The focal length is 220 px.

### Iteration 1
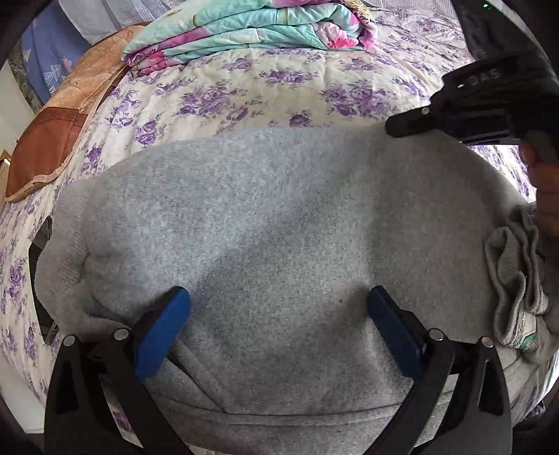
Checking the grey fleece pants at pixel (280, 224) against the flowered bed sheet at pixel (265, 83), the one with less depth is the grey fleece pants.

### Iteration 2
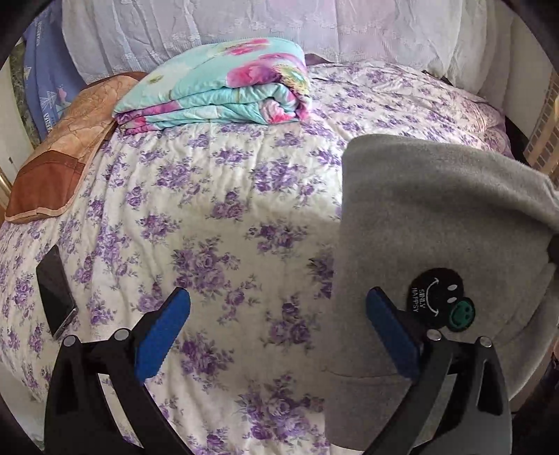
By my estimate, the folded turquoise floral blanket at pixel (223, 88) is 34.0 cm from the camera.
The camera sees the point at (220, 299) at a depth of 20.4 cm.
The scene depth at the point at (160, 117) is 36.1 cm.
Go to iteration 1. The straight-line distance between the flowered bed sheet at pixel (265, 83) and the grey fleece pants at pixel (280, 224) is 17.5 cm.
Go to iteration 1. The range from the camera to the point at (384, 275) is 10.5 cm.
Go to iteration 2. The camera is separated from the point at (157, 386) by 14.1 cm.
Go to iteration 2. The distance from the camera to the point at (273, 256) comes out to 23.3 cm.
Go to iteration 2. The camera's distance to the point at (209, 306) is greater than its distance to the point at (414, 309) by 9.9 cm.
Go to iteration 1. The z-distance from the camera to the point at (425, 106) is 10.5 cm.
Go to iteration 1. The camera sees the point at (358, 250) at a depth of 11.2 cm.
